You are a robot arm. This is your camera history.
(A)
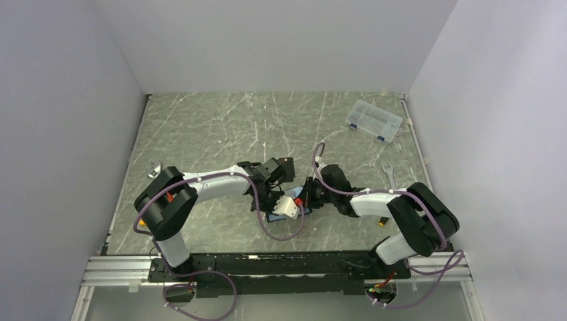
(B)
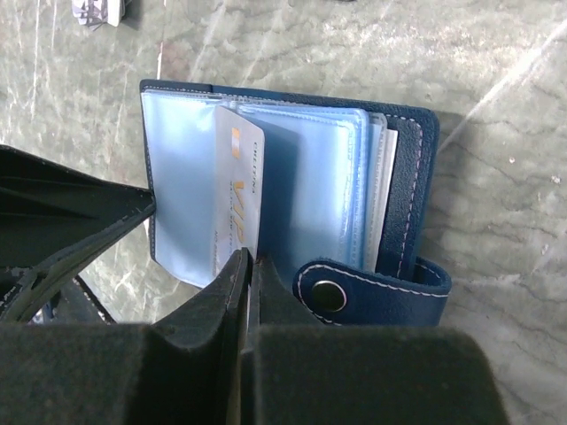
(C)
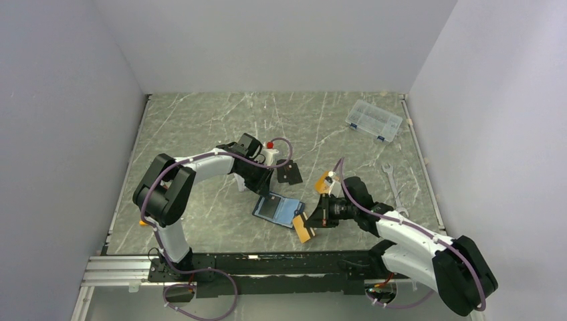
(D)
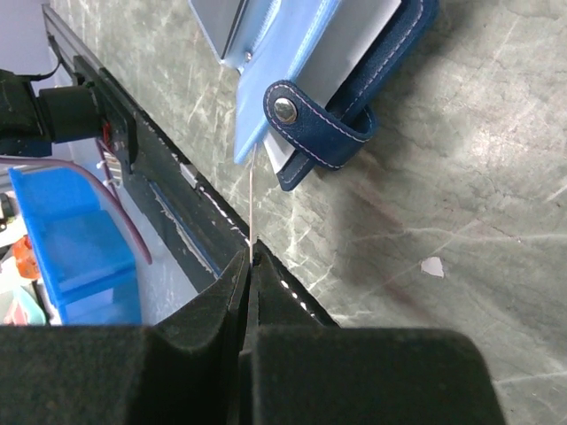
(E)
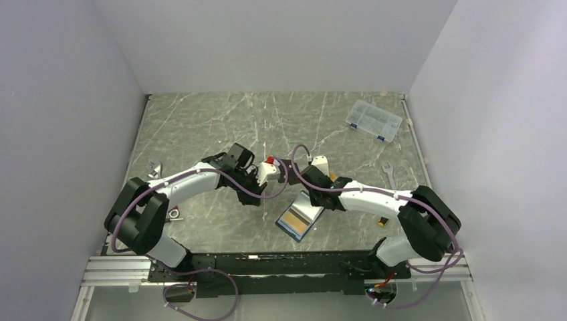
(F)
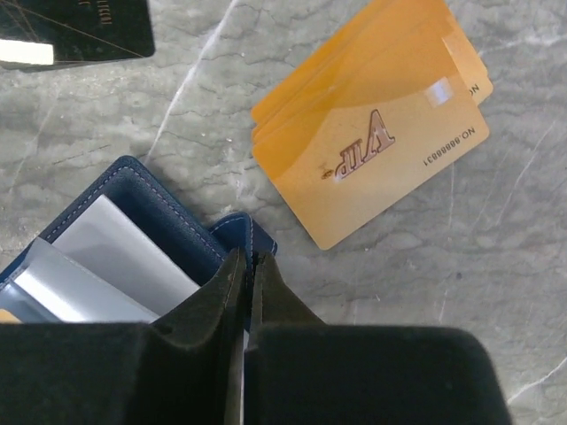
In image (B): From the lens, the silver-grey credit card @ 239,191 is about one hundred fifty millimetres away.
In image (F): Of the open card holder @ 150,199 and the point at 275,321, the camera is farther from the open card holder @ 150,199.
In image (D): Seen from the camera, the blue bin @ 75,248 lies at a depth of five hundred thirty-eight millimetres.
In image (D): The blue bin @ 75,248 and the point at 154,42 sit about three hundred fifty-seven millimetres from each other.
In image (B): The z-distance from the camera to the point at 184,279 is two hundred nine millimetres.
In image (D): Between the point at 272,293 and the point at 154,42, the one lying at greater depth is the point at 154,42.
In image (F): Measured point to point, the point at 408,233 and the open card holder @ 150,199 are one hundred twelve millimetres apart.
